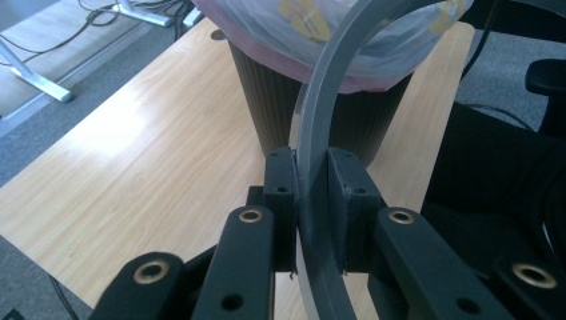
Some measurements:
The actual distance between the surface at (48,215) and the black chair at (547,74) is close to 878 mm.
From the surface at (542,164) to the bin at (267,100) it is 501 mm.
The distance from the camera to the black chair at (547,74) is 525 mm.
